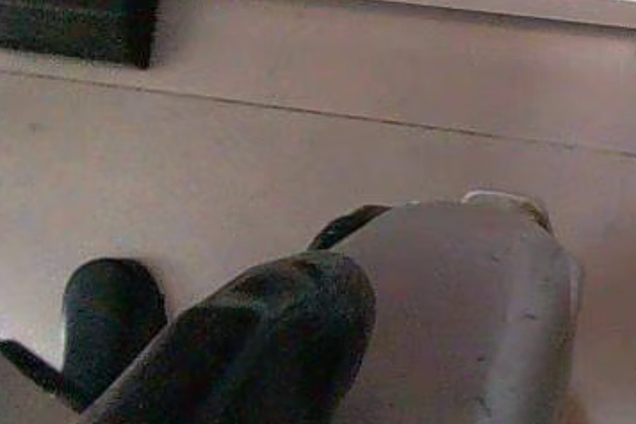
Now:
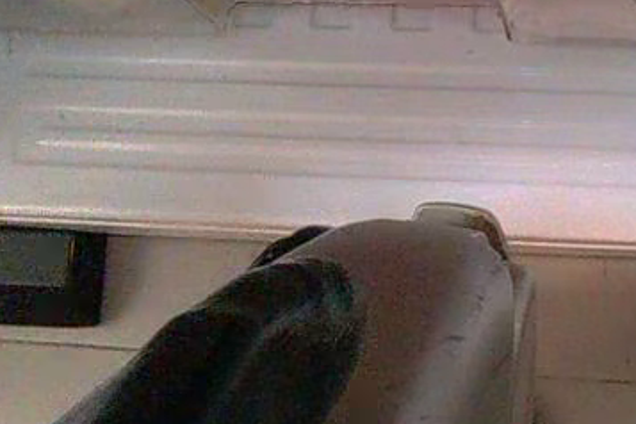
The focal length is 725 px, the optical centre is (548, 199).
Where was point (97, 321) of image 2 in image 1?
[147, 66]
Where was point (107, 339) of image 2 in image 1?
[157, 84]
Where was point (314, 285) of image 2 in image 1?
on the gripper
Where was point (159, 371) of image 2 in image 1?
on the gripper
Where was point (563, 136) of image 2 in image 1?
out of view
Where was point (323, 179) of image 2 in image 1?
out of view
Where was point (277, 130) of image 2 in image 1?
out of view
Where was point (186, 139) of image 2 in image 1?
out of view
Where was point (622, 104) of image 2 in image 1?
out of view
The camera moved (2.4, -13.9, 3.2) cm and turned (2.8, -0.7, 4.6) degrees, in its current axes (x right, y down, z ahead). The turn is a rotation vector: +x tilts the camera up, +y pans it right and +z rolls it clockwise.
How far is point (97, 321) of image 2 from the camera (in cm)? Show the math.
Match in image 1: (147, 66)
Lens distortion: small
Without the rotation = (147, 66) rotated by (-2.8, 0.7, -4.6) degrees = (153, 135)
Disparity in y = 135 - 321 = -186 px
Pixels from centre = 135 - 199 = -64 px
Depth = (focal length · move down - pixels from centre · move ahead) / disparity = (725 · (-13.9) - (-64) · 3.2) / (-186) = (-10077.5 - (-204.8)) / (-186) = -9872.7 / (-186) = 53.1 cm
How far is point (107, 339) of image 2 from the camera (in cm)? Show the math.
Match in image 1: (157, 84)
Lens distortion: small
Without the rotation = (157, 84) rotated by (-2.8, 0.7, -4.6) degrees = (164, 152)
Disparity in y = 152 - 339 = -187 px
Pixels from centre = 152 - 199 = -47 px
Depth = (focal length · move down - pixels from centre · move ahead) / disparity = (725 · (-13.9) - (-47) · 3.2) / (-187) = (-10077.5 - (-150.4)) / (-187) = -9927.1 / (-187) = 53.1 cm
